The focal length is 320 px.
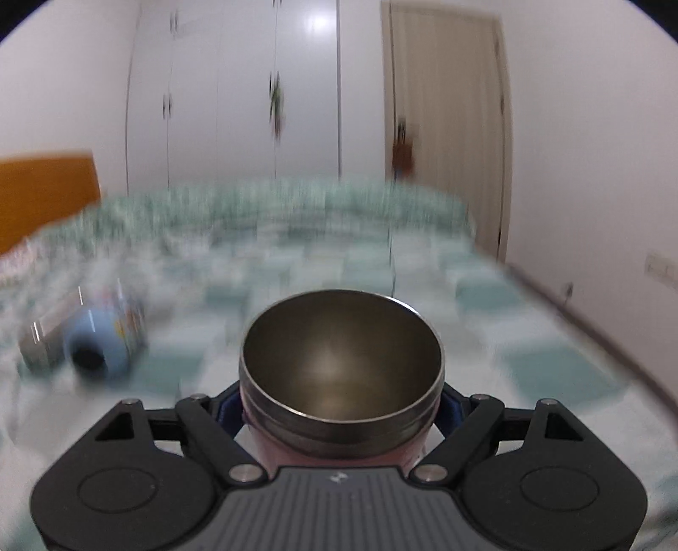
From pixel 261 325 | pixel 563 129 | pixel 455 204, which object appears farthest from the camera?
pixel 563 129

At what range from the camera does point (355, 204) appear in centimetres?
91.3

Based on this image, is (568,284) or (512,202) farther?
(512,202)

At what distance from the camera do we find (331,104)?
1.794 metres

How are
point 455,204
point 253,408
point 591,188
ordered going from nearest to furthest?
point 253,408 → point 455,204 → point 591,188

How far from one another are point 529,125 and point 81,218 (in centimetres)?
264.1

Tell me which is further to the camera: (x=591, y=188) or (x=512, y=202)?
(x=512, y=202)

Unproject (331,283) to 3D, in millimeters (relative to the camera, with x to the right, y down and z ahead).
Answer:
(-20, -38, 548)

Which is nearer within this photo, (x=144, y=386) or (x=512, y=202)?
(x=144, y=386)

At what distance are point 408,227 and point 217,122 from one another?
1797 millimetres

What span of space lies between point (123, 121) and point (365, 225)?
2.426 meters

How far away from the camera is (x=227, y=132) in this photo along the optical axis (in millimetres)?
1873

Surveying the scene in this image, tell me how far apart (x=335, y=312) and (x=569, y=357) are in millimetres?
267

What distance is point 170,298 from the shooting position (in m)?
0.468

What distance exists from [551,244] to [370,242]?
1.419 metres

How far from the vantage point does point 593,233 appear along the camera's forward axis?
1.161m

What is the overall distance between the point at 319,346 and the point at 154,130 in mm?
2630

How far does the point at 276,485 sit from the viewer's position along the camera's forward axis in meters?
0.053

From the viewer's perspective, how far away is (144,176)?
199.2 centimetres

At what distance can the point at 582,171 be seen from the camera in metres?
1.169

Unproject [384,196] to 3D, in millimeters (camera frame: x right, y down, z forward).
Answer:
(130, -346, 953)

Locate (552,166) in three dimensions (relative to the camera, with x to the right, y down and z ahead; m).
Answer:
(1.241, -0.825, 1.433)

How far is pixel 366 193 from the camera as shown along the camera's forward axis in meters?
0.951
